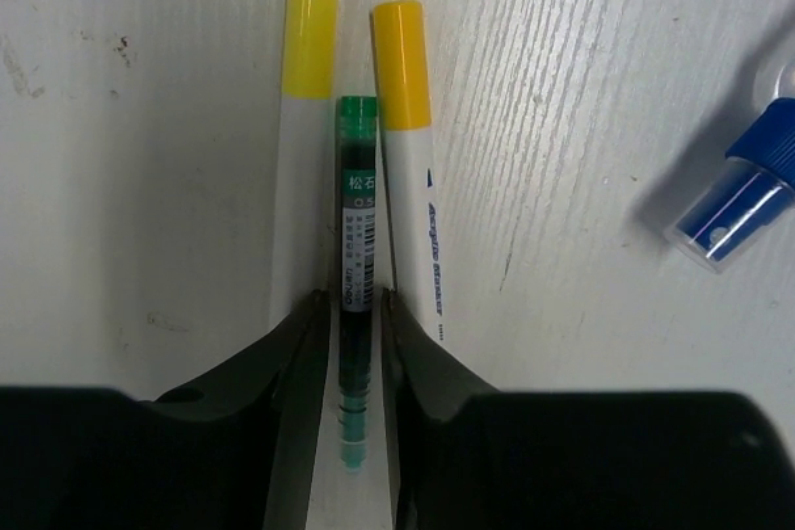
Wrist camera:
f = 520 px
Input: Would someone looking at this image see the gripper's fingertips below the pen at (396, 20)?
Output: Yes
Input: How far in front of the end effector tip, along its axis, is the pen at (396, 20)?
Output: 4.0cm
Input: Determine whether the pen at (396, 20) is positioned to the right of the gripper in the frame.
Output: Yes
